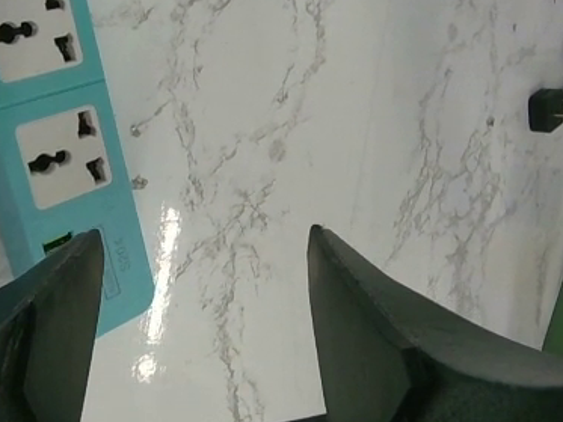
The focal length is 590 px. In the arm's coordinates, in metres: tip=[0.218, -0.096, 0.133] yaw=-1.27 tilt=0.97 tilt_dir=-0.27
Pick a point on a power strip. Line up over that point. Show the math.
Power strip: pixel (8, 0)
Where the gripper would land: (49, 196)
Offset right in the picture ≈ -0.013 m
Offset up in the picture ≈ 0.072 m
Picture right, in the arm's axes = (cos(yaw), sin(yaw)) = (cos(-1.27), sin(-1.27)) = (0.296, -0.955)
Picture up, in the arm's axes = (-sin(yaw), cos(yaw)) = (0.955, 0.296)
Move = offset right · picture right + offset up · picture up = -0.013 · (0.296, -0.955) + 0.072 · (0.955, 0.296) = (0.065, 0.034) m
Target = tip + move = (0.218, -0.096) + (0.065, 0.034) = (0.283, -0.062) m
Length of the move = √(0.065² + 0.034²) = 0.073 m
Lined up before moving (within 0.02 m)? 0.073 ≥ 0.02, so no
